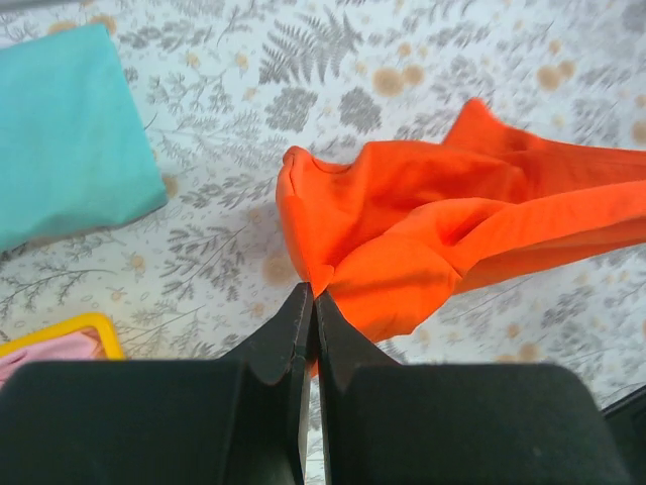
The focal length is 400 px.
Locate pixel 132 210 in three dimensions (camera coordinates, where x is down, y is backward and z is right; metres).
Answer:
(-0.037, -0.416, -0.193)

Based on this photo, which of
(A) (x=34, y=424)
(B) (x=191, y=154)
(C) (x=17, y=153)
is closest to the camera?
(A) (x=34, y=424)

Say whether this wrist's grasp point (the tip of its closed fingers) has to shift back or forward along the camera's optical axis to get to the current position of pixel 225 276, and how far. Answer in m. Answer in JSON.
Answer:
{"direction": "forward", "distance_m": 0.301}

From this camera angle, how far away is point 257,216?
467 mm

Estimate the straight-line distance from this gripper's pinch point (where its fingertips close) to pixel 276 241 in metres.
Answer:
0.322

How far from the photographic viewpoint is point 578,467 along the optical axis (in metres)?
0.028

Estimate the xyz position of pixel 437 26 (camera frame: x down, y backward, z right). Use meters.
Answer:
(-0.310, -0.554, 0.173)

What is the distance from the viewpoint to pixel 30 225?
1.213 ft

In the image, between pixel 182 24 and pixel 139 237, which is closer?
pixel 139 237

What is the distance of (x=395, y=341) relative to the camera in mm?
486

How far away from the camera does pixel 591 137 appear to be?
59.3 cm

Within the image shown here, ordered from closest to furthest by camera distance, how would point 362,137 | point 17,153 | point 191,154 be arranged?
point 17,153 < point 191,154 < point 362,137

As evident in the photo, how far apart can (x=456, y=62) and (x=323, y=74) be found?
19.9cm

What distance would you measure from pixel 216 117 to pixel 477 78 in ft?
1.216

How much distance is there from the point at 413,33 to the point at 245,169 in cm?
30.7

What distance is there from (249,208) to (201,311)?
0.130 m

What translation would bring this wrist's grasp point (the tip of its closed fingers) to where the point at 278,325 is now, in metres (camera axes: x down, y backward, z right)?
(0.002, 0.049, -0.008)

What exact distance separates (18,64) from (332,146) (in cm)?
33.9

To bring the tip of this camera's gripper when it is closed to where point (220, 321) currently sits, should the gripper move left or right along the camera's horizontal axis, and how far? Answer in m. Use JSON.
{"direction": "left", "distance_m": 0.105}

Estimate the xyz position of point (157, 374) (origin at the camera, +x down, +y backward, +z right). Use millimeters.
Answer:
(11, -33, -13)

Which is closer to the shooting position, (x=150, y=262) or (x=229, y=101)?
(x=150, y=262)

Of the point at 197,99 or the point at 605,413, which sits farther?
the point at 605,413

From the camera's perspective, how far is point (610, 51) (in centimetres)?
62.1

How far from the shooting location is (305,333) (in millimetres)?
96

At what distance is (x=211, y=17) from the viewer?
1.584ft

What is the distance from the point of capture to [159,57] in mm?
463

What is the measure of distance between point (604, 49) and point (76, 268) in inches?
31.96
